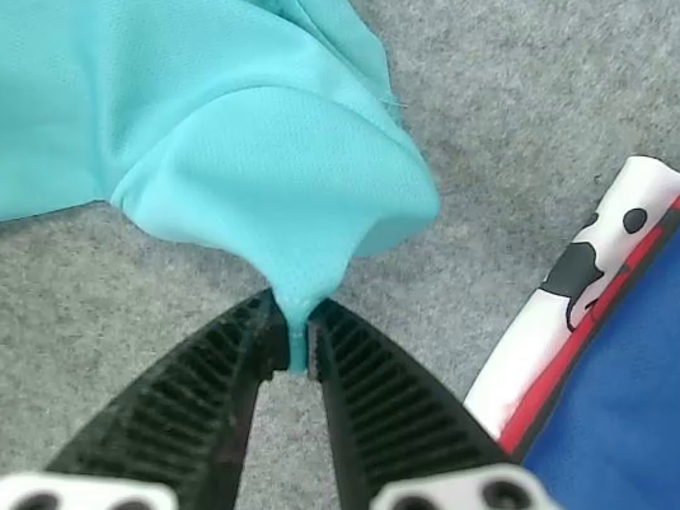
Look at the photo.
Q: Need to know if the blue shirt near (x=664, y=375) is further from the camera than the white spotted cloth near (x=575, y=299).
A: No.
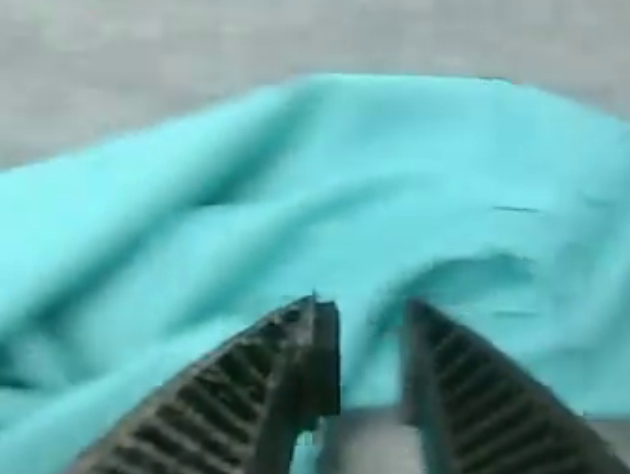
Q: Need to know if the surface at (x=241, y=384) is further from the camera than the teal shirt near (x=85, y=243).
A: No.
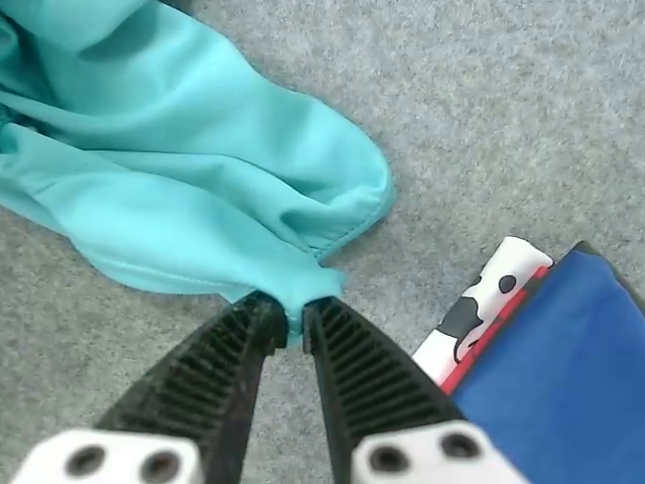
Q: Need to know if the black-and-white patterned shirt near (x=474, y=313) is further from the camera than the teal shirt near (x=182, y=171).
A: Yes.
